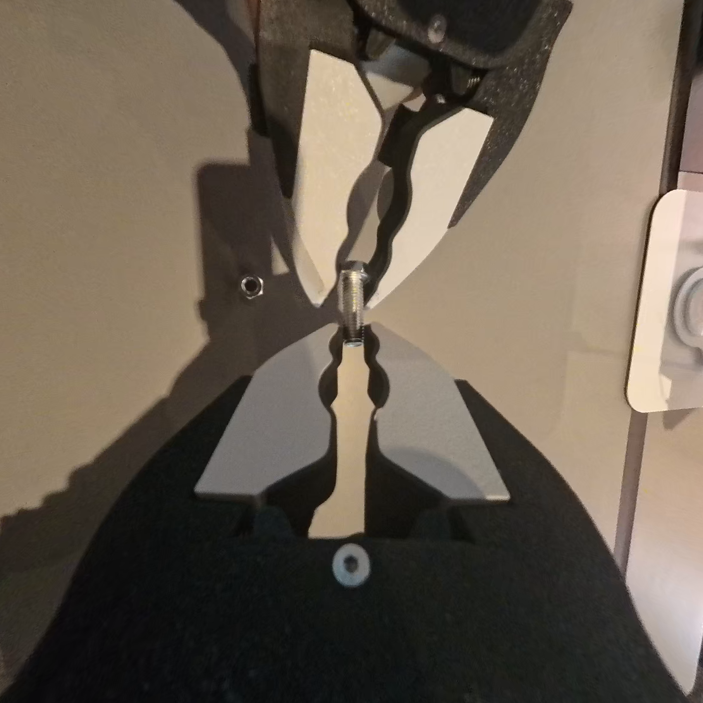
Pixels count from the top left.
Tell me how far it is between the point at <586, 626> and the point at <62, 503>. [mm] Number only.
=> 308
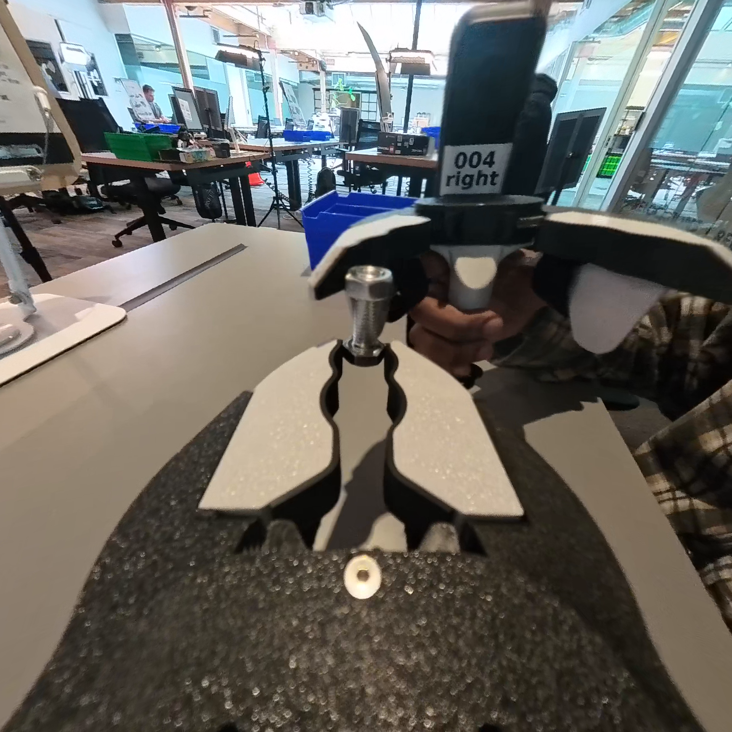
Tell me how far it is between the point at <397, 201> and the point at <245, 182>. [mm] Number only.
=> 3081
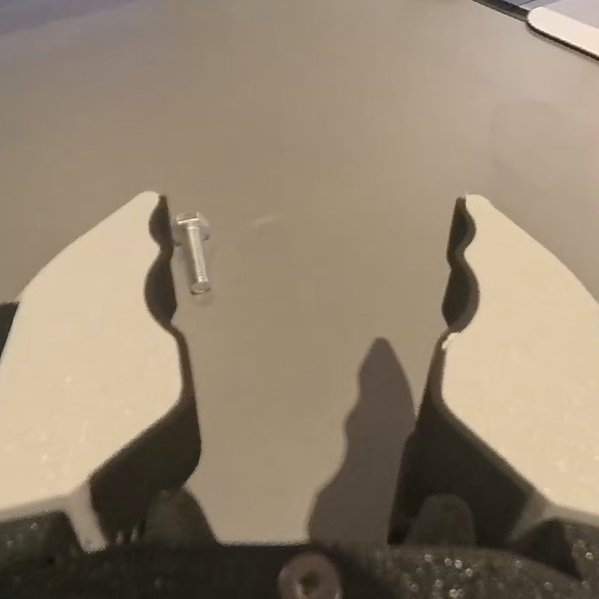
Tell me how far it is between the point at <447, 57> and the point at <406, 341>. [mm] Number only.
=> 256
